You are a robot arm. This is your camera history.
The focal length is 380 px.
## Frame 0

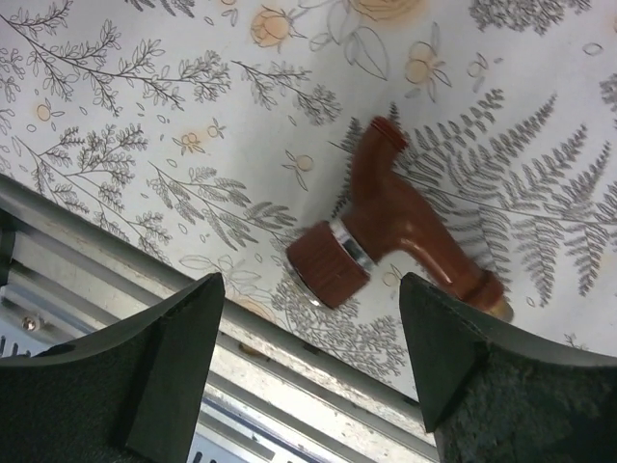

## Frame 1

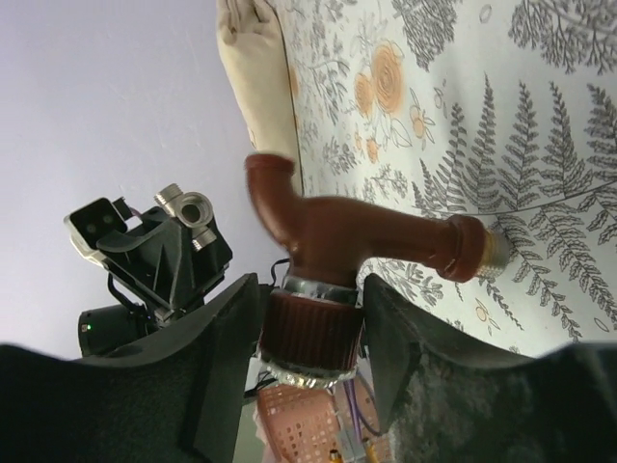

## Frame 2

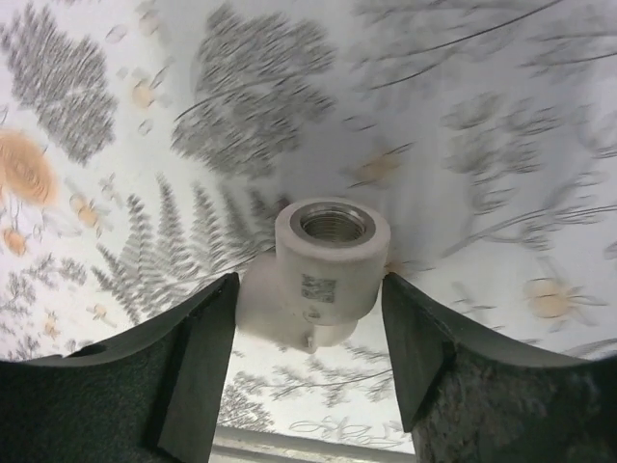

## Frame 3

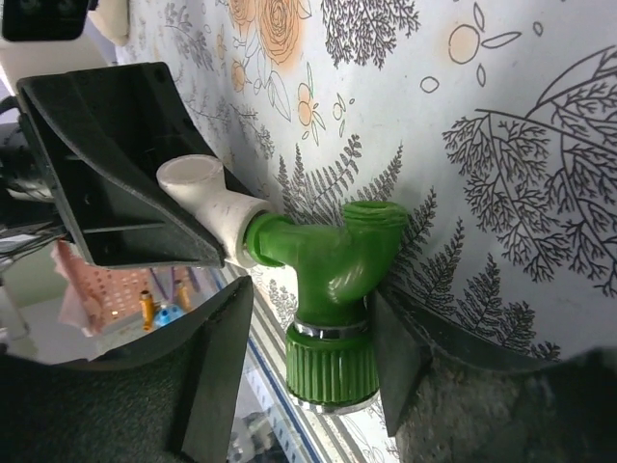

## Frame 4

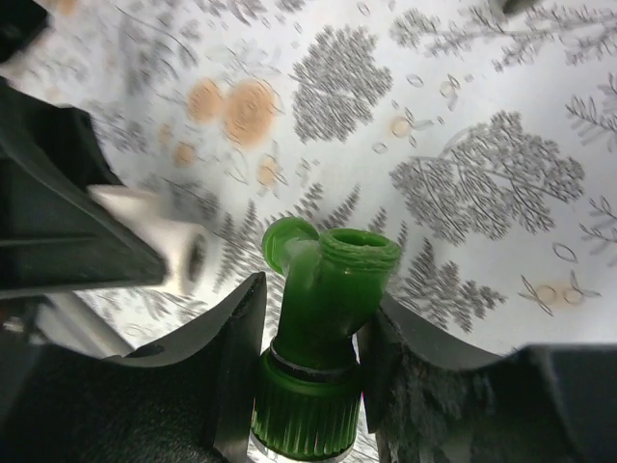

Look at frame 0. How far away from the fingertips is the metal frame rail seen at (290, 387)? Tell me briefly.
104 mm in a straight line.
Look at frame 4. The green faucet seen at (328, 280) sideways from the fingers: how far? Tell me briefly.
About 5 mm right, I think.
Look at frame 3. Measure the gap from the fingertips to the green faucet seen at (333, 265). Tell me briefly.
The gap is 24 mm.
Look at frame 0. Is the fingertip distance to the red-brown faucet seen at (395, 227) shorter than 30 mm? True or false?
false
